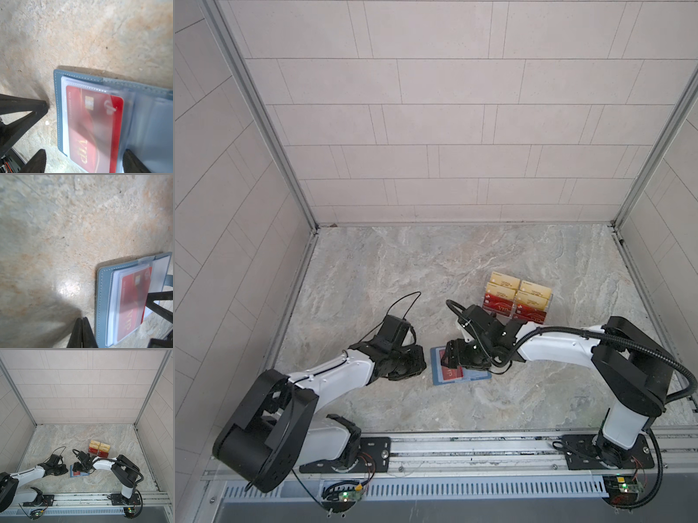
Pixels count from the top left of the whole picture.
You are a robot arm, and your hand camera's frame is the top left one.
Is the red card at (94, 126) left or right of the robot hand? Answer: I'd say right.
